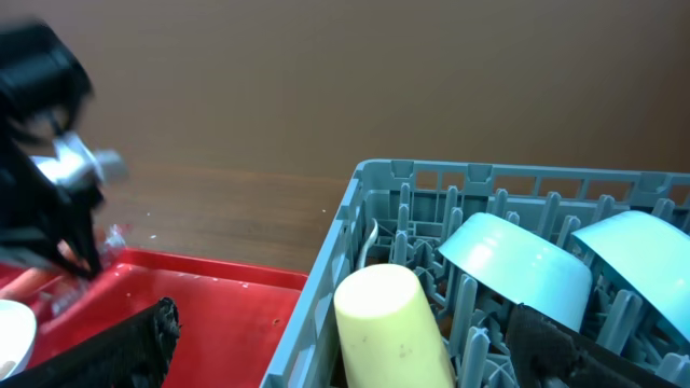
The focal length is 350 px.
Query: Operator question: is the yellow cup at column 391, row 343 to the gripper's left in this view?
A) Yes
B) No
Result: B) No
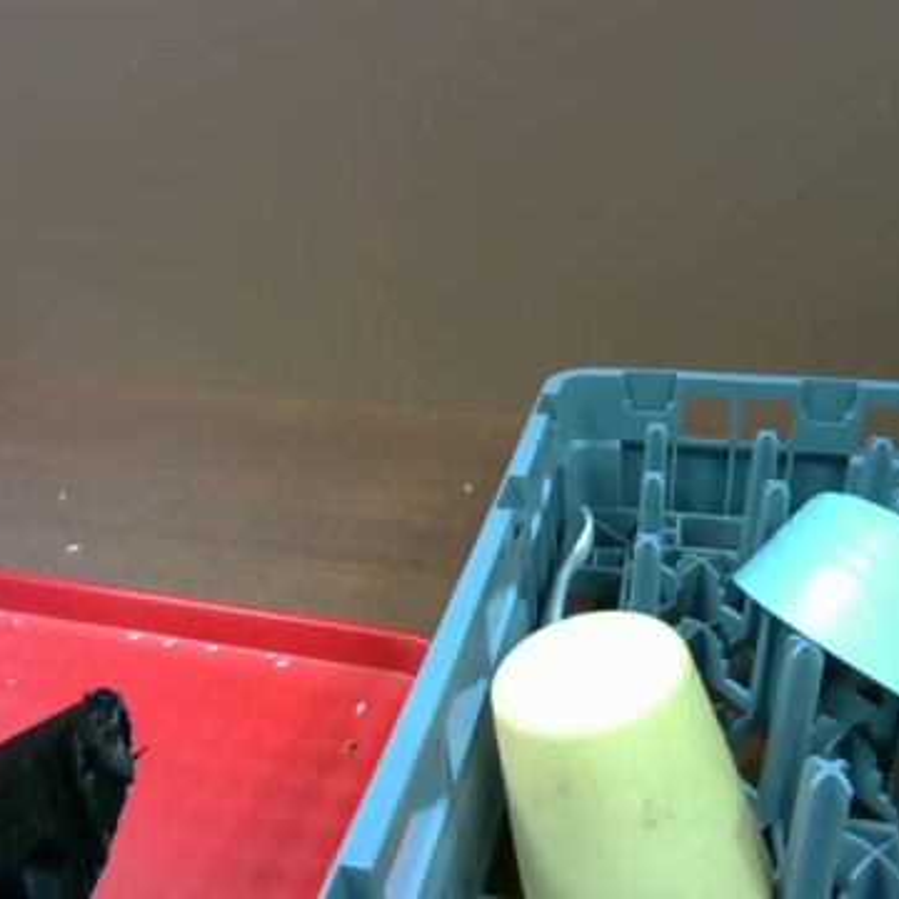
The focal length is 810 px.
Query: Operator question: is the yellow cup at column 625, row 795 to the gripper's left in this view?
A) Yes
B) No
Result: B) No
